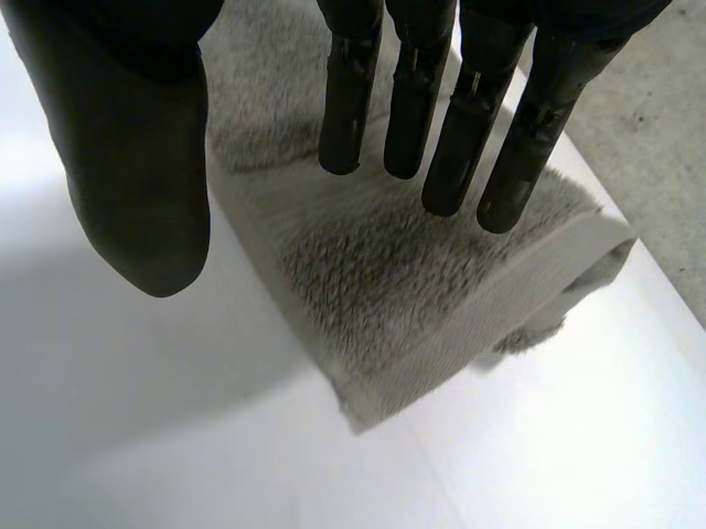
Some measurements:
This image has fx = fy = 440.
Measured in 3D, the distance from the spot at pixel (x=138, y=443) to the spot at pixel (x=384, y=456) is 3.0 inches.
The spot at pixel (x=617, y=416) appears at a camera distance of 10.1 inches.
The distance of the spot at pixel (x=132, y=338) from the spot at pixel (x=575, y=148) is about 24.4 inches.
